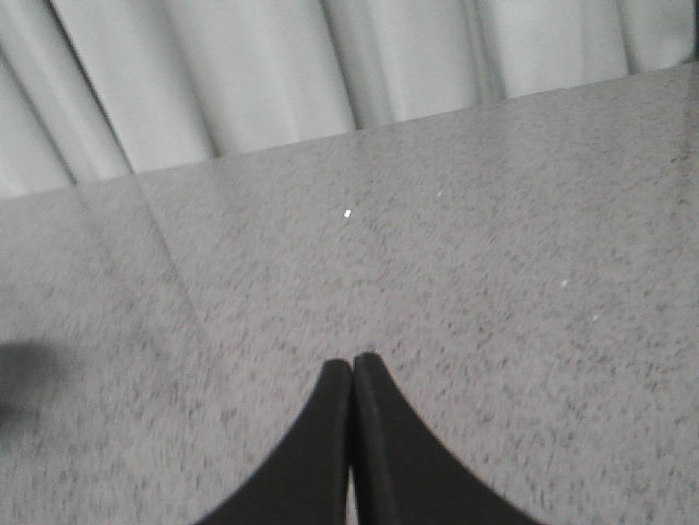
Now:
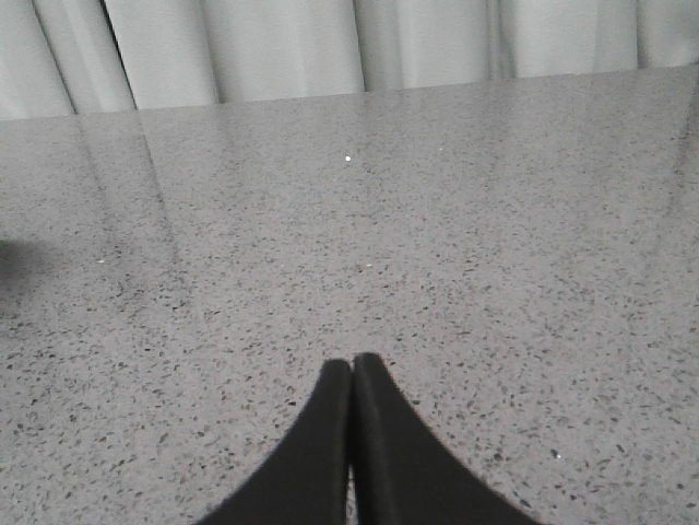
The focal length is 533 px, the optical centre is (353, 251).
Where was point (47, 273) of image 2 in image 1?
[63, 379]
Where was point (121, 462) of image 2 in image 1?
out of view
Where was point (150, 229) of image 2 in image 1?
[160, 316]
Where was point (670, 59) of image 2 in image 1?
[659, 61]
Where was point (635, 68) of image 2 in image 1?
[625, 74]
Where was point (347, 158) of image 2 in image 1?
[347, 212]
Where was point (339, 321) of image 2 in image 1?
hidden
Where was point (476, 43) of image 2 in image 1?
[462, 69]
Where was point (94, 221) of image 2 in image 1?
[104, 312]
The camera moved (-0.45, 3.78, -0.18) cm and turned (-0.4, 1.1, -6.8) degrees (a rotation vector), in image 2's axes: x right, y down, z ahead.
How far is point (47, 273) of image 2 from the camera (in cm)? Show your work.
Same point in image 1: (63, 379)
Lens distortion: small
Corrected for the turn = (63, 379) rotated by (0.4, -1.1, 6.8) degrees = (37, 340)
Parallax in y = 340 - 273 = 67 px
Pixels from centre = 340 - 251 = 89 px
Depth = (focal length × move down - pixels from centre × move ahead) / parallax = (533 × 3.78 - 89 × (-0.18)) / 67 = (2014.74 - (-16.02)) / 67 = 2030.76 / 67 = 30.3 cm
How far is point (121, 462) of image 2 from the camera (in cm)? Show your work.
Same point in image 1: out of view, so can't triangulate
Depth by eye ≈ 18.6 cm
